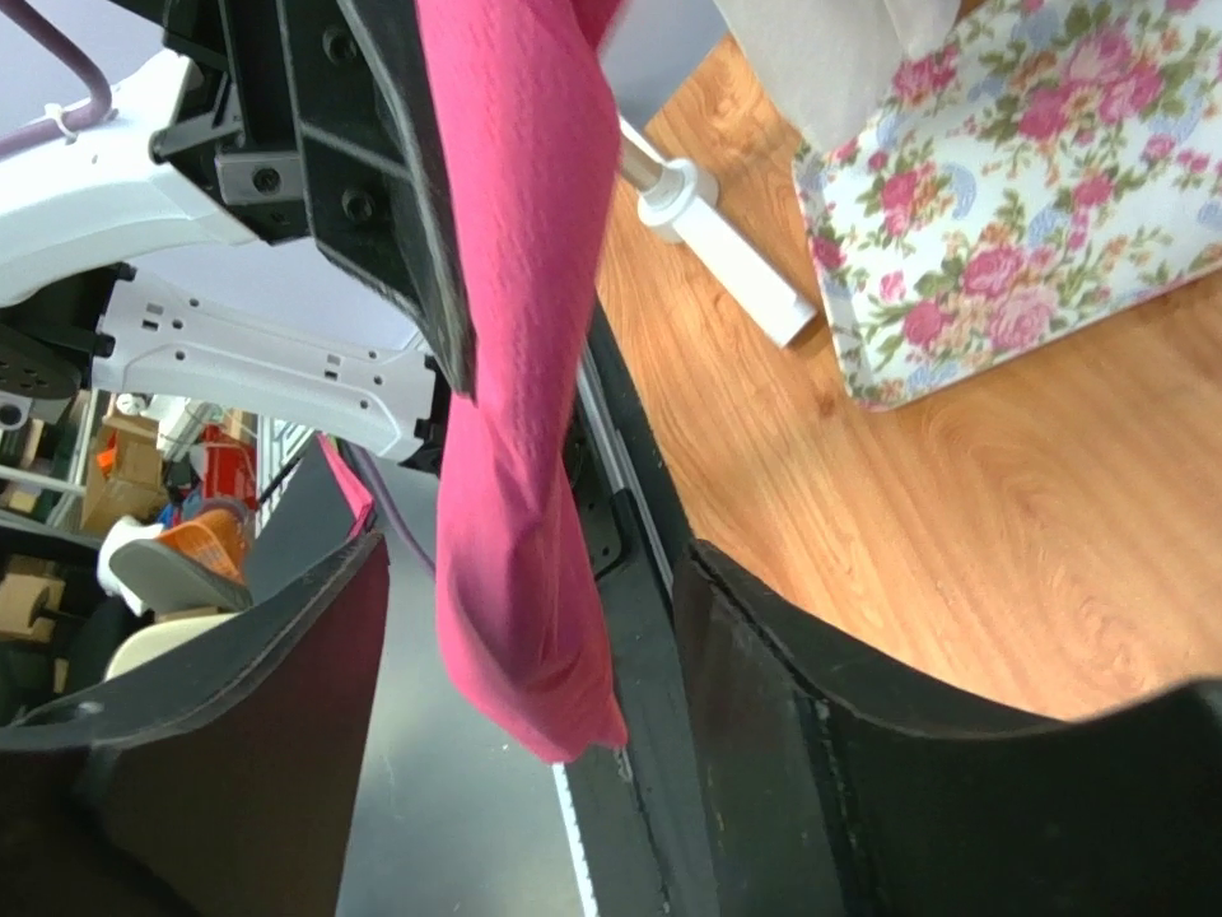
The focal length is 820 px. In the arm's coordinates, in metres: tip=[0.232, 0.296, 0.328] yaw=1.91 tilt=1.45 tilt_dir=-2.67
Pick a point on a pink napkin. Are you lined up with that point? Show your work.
Pink napkin: at (542, 186)
Going straight down, the gripper lands at: (1092, 749)
Error right in the image ≈ 0.050 m (measured in the arm's xy plane; from this camera angle, the point appears left of the landing spot)
Error up in the image ≈ 0.022 m
Image right, in the arm's axes = (cos(yaw), sin(yaw)) = (cos(1.91), sin(1.91)) = (-0.333, 0.943)
Image up, in the arm's axes = (-sin(yaw), cos(yaw)) = (-0.943, -0.333)
Move = error right · image right + error up · image up = 0.050 · (-0.333, 0.943) + 0.022 · (-0.943, -0.333) = (-0.037, 0.040) m
Goal = tip + move = (0.232, 0.296) + (-0.037, 0.040) = (0.195, 0.336) m
Distance to move = √((-0.037)² + 0.040²) = 0.054 m
Lined up (within 0.02 m)? 0.054 ≥ 0.02, so no
